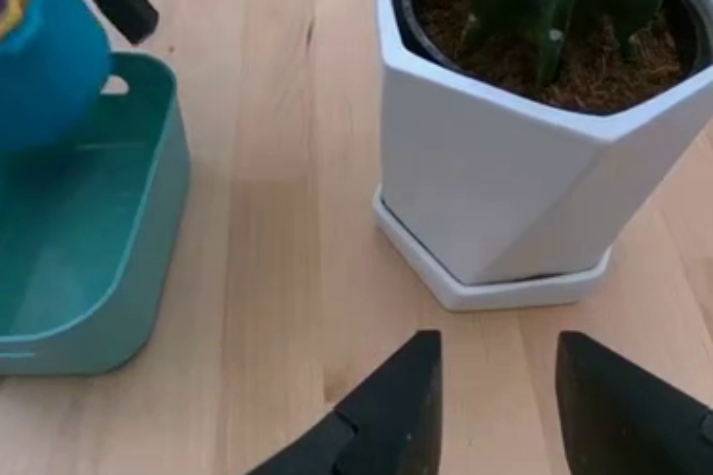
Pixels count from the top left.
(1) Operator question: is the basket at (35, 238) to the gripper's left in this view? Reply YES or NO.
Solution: YES
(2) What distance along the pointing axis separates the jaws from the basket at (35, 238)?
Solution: Approximately 195 mm.
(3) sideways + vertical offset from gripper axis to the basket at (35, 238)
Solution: Left 221 mm / down 49 mm.
